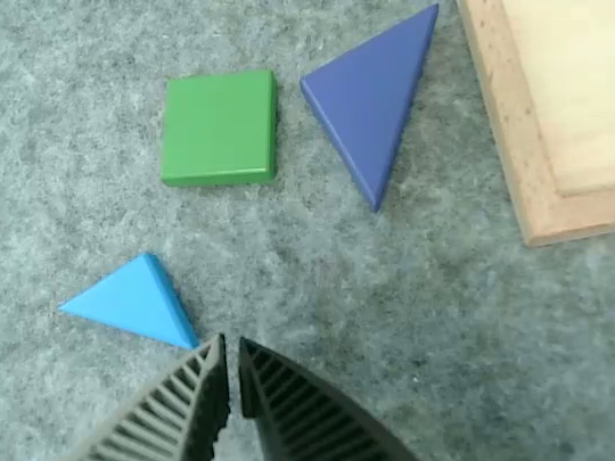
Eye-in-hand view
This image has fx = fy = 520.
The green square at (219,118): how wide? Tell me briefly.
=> Approximately 3.8 centimetres.
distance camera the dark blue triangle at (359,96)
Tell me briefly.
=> 16.0 centimetres or so.
